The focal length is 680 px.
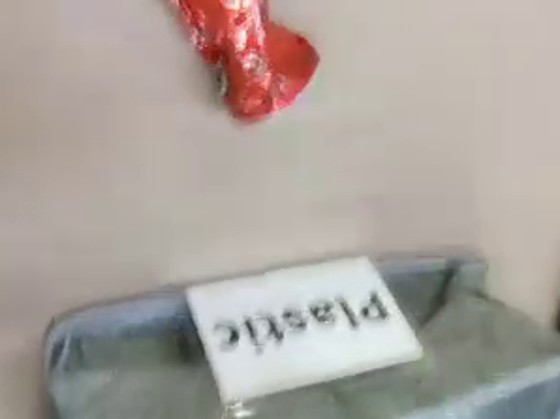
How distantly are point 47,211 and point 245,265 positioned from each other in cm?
11.0

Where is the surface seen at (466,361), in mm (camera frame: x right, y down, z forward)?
(96, 74, 333)

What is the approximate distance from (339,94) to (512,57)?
0.391 ft

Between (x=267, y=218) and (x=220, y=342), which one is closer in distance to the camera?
(x=220, y=342)

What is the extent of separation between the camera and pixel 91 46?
0.294m

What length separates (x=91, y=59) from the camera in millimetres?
296

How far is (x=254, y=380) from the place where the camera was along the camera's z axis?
12.27 inches

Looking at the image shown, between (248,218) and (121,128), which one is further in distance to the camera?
(248,218)

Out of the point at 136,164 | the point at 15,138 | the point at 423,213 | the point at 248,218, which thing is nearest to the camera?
the point at 15,138

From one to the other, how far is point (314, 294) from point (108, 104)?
146 millimetres

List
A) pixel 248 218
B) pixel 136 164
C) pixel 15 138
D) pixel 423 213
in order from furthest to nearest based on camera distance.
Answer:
pixel 423 213 > pixel 248 218 > pixel 136 164 > pixel 15 138

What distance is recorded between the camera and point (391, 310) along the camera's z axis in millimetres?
360

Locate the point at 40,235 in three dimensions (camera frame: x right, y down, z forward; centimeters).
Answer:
(-11.5, 1.1, 31.4)

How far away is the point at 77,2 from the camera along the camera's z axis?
0.934ft

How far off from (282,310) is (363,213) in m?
0.077

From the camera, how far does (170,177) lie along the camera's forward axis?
13.03 inches

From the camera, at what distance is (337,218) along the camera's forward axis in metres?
0.379

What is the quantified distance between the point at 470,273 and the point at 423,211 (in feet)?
0.175

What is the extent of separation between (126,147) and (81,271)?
6.7 centimetres

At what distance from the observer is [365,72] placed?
0.355 m

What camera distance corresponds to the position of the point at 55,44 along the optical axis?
0.287m

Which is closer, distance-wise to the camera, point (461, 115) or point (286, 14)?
point (286, 14)

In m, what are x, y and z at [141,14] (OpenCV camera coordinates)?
(-0.060, -0.090, 0.299)
